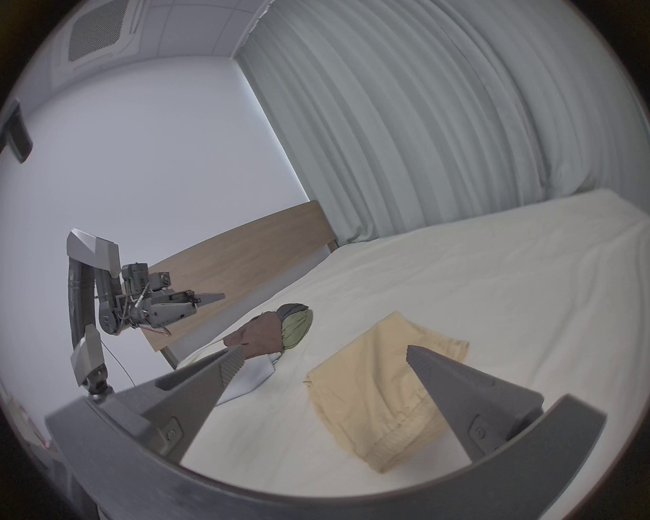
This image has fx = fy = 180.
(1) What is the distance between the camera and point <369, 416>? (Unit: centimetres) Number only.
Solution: 19.3
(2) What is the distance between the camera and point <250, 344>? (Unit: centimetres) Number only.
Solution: 50.8
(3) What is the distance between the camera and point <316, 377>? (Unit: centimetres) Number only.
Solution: 30.0
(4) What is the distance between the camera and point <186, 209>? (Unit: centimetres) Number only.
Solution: 86.6
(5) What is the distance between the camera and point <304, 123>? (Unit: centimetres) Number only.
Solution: 114.2
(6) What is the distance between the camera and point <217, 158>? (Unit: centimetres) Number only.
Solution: 102.1
